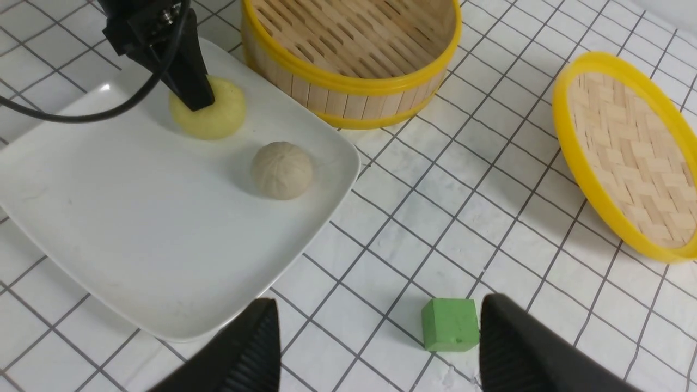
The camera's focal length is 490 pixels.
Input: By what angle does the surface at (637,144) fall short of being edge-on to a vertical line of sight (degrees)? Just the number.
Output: 75
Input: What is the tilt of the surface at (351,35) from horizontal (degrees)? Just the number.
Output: 2
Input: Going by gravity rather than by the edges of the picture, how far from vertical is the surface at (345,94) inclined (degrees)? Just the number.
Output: 0
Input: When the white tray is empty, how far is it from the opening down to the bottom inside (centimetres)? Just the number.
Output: 1.4
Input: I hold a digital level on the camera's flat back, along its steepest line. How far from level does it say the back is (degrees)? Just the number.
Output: 31
